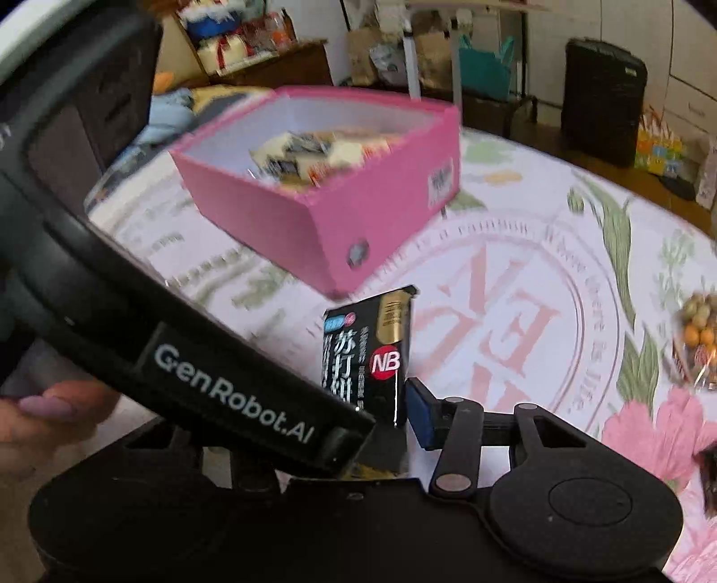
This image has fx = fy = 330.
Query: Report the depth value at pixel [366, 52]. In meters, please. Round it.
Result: The camera is 1.33 meters from pixel [366, 52].
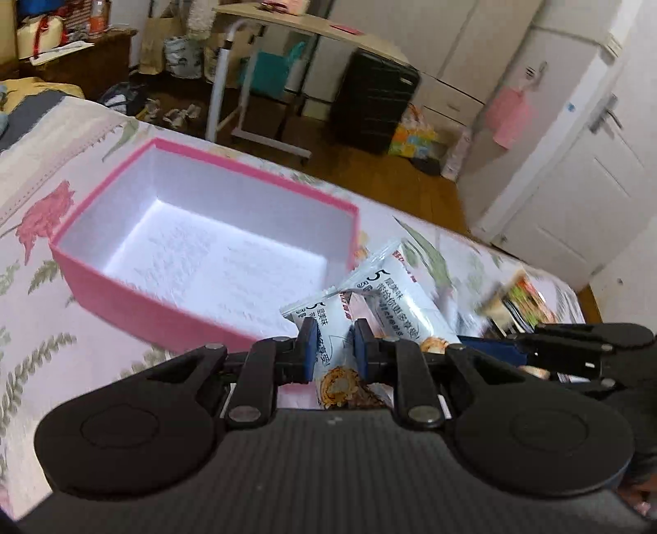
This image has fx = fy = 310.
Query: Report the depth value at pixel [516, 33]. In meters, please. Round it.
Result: The camera is 1.14 meters from pixel [516, 33].
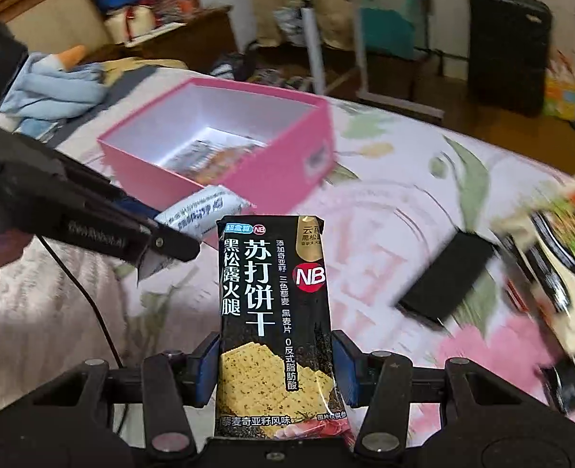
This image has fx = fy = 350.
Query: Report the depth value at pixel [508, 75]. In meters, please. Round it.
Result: The camera is 1.19 meters from pixel [508, 75].
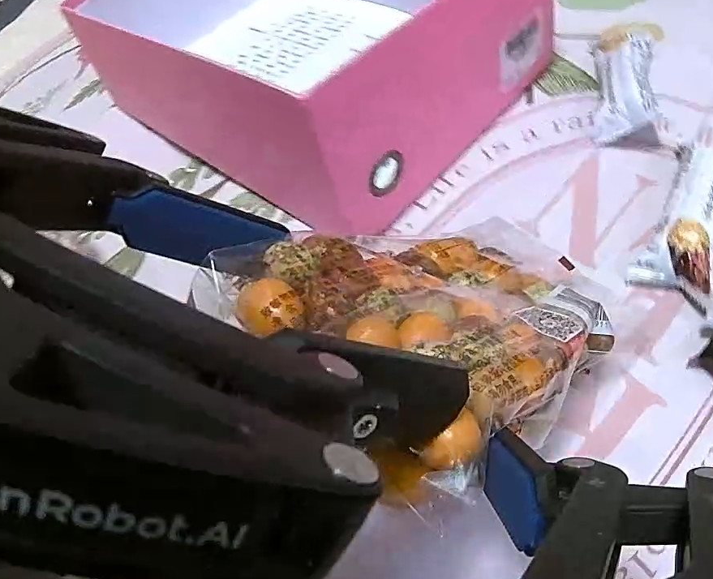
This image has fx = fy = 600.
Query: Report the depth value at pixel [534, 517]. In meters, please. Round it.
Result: The camera is 0.10 meters from pixel [534, 517].
